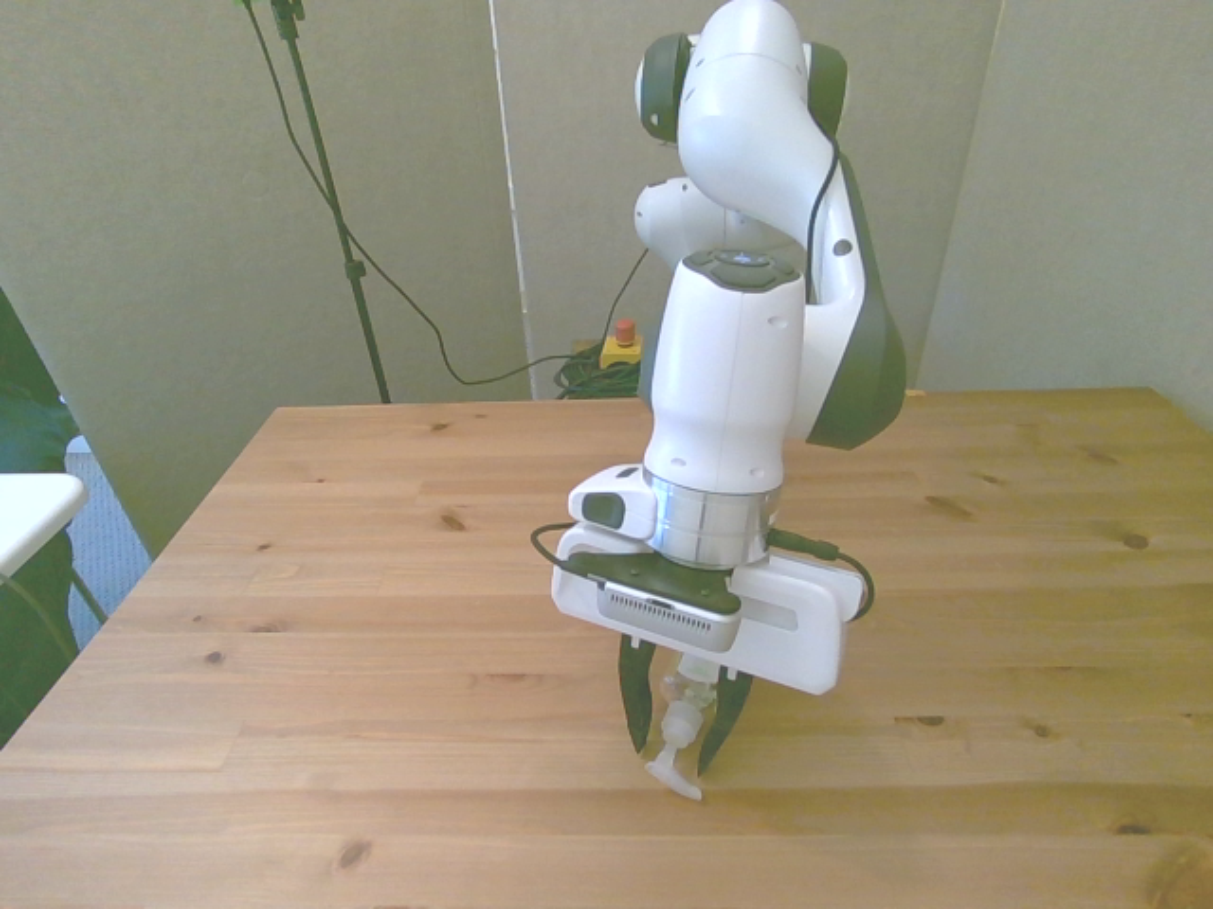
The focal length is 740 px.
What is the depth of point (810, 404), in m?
0.494
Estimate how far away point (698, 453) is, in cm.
42.9
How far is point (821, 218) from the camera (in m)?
0.563
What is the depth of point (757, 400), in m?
0.413
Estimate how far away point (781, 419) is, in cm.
42.8
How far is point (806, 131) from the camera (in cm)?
58.1
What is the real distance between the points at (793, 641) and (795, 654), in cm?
0.9
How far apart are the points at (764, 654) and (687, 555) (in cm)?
8.5
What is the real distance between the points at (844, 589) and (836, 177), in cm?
32.3
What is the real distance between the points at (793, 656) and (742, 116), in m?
0.404
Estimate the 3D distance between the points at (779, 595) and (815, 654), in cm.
4.1
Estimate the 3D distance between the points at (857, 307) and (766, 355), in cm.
14.5
